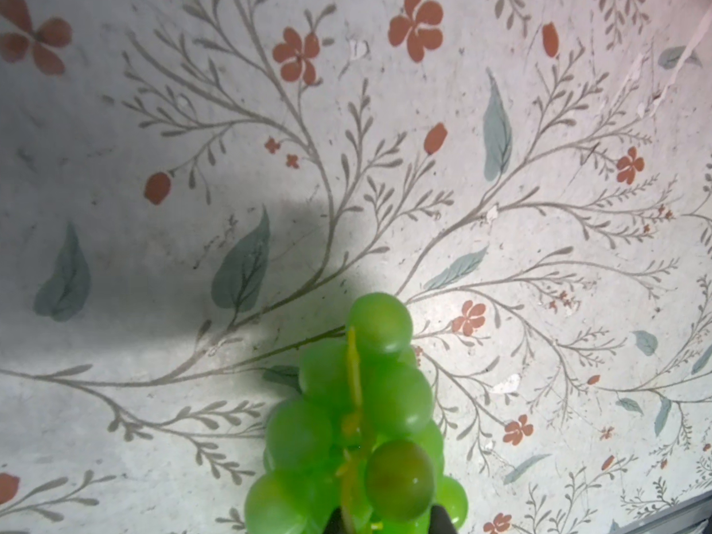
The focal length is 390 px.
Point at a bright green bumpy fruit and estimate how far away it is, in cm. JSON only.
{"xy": [400, 483], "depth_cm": 8.4}
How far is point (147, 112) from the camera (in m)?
0.097
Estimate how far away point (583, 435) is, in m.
0.219
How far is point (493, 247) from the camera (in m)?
0.150
